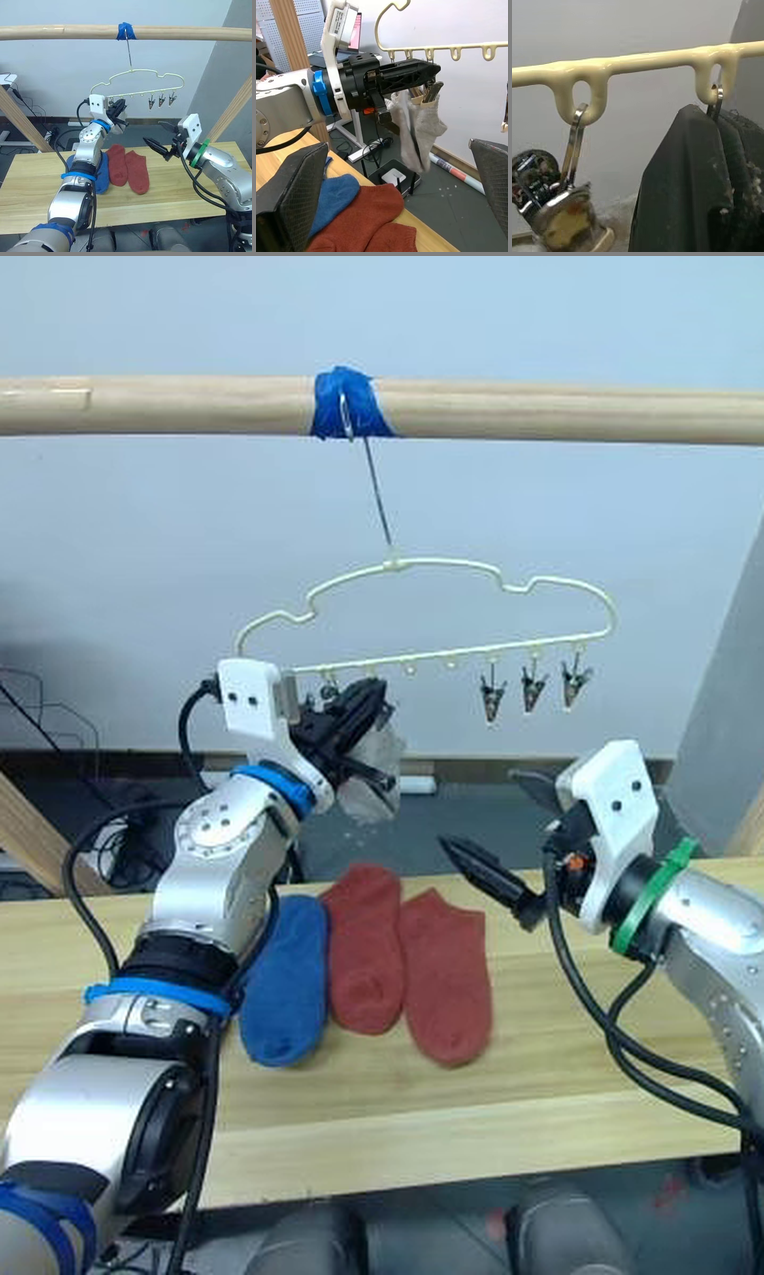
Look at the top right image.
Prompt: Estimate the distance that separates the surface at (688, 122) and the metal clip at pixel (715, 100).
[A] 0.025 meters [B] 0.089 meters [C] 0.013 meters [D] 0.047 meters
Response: [A] 0.025 meters

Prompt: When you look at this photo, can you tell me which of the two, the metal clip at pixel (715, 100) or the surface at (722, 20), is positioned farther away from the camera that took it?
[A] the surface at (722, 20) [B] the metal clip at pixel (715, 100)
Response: [A] the surface at (722, 20)

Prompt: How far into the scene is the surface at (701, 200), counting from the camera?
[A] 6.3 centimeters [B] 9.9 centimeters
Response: [A] 6.3 centimeters

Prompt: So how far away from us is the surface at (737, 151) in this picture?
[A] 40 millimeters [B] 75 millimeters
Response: [B] 75 millimeters

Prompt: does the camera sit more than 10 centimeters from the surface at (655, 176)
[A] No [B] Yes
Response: [A] No

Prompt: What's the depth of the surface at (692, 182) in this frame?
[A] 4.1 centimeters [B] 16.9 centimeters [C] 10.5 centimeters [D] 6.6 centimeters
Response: [D] 6.6 centimeters

